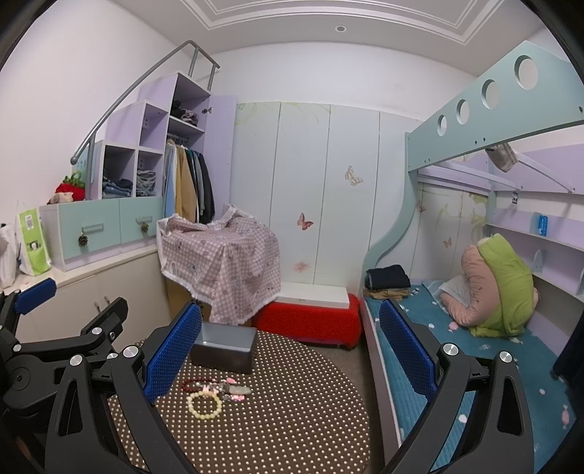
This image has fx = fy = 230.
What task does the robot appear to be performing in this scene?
The gripper appears to be reaching toward the small items on the dotted surface, perhaps to pick one up.
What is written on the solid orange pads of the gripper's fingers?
The pads are blue, with no visible writing.
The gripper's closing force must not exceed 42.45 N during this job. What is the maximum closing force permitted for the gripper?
The maximum permitted closing force is 42.45 N.
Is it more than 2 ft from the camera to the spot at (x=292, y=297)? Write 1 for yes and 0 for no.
1
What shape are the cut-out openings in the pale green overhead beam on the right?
Round
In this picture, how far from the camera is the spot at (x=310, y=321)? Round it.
Roughly 5 ft.
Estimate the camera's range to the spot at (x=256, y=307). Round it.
Roughly 5 ft.
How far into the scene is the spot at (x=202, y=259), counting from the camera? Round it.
Roughly 4 ft.
